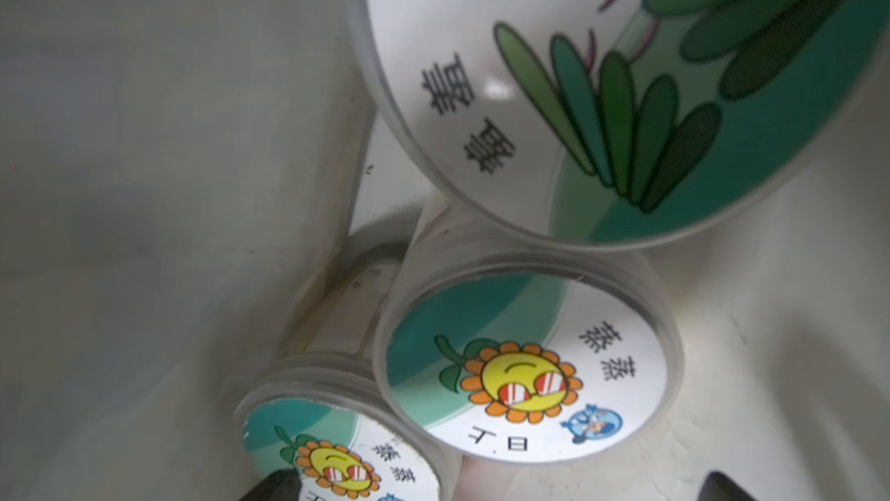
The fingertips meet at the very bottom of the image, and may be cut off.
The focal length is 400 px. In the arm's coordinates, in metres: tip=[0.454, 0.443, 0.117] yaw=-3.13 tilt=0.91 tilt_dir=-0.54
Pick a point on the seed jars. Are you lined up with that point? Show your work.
Seed jars: pixel (526, 366)
Going straight down, the gripper lands at: (593, 447)
Error right in the image ≈ -0.004 m
Error up in the image ≈ 0.026 m
Image right, in the arm's axes = (cos(yaw), sin(yaw)) = (cos(-3.13), sin(-3.13)) = (-1.000, -0.012)
Image up, in the arm's axes = (-sin(yaw), cos(yaw)) = (0.012, -1.000)
Move = error right * image right + error up * image up = -0.004 * (-1.000, -0.012) + 0.026 * (0.012, -1.000) = (0.004, -0.026) m
Goal = tip + move = (0.454, 0.443) + (0.004, -0.026) = (0.458, 0.417) m
Length of the move = sqrt(0.004^2 + (-0.026)^2) = 0.026 m
Lined up (within 0.02 m)? 0.026 >= 0.02, so no
